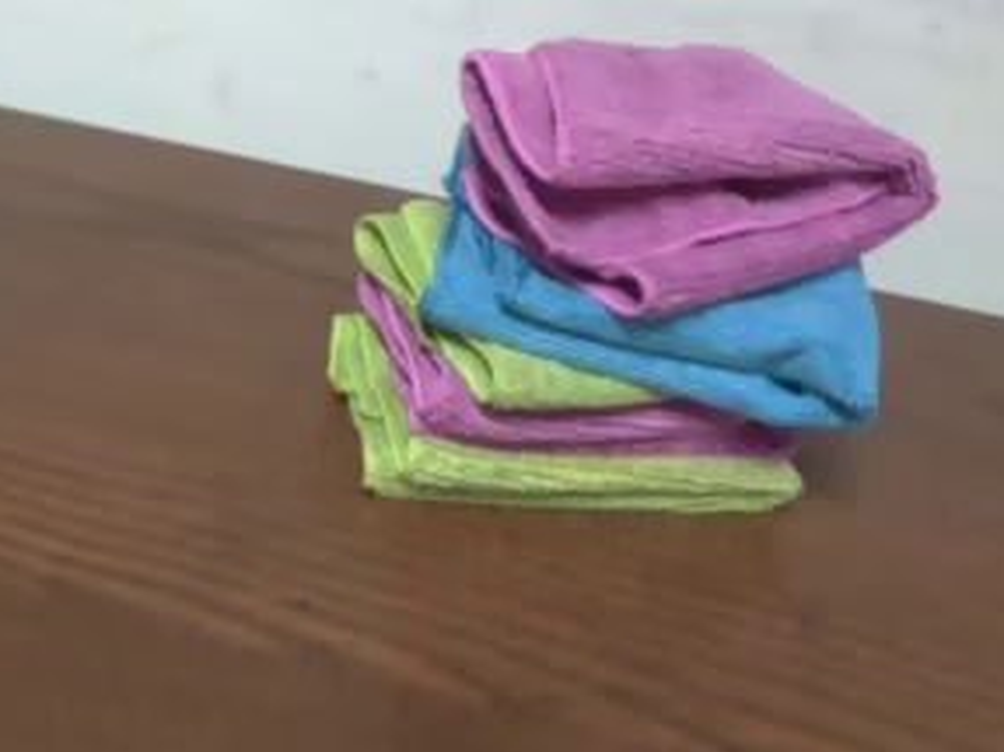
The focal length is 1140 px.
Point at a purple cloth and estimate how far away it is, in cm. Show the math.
Location: (687, 180)
Edge pixels: (470, 178), (932, 178)
Span in pixels = 932 - 470 = 462 px
Actual span ≈ 16.0 cm
Depth = focal length * actual span / span in pixels = 1140 * 16.0 / 462 = 39.5 cm
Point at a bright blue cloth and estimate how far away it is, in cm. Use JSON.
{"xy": [771, 355], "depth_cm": 36.8}
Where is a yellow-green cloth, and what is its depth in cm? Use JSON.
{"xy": [414, 466], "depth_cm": 39.0}
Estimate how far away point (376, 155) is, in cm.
66.2
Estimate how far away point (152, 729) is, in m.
0.304
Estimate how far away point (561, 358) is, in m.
0.374
